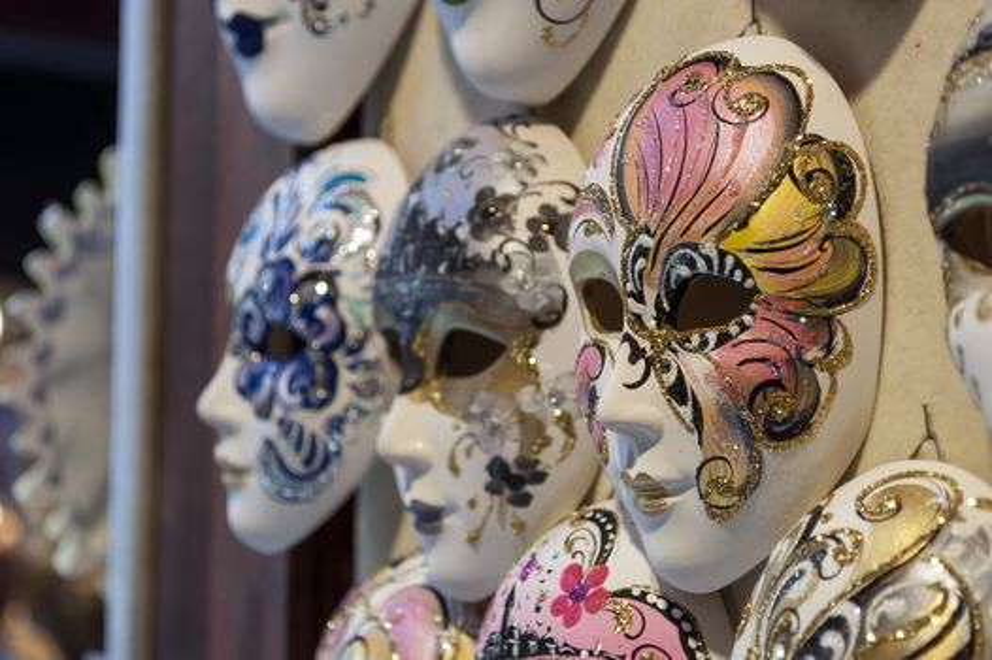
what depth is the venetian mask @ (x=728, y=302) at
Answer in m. 1.312 m
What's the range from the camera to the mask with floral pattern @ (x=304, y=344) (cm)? 163.6 cm
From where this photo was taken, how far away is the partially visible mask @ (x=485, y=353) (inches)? 57.5 in
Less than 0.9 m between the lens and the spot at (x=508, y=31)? No
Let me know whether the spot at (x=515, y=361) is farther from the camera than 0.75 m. Yes
